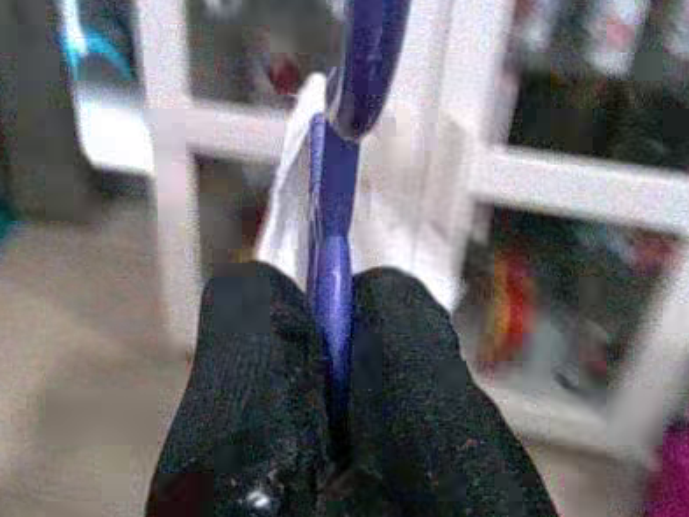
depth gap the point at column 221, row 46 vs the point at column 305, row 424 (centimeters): 79.2
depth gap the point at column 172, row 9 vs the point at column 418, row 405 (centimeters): 72.4
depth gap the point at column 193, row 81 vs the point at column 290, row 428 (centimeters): 77.8
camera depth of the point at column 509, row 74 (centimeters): 75.8
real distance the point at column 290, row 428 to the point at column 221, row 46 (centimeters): 85.3
